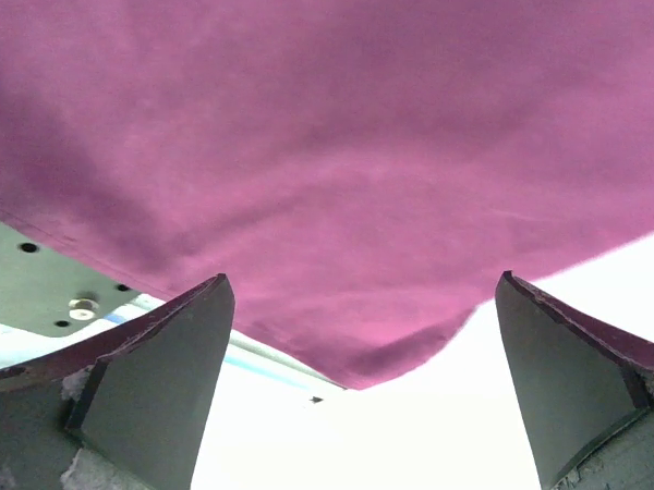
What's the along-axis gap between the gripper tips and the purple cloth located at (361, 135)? 6 cm
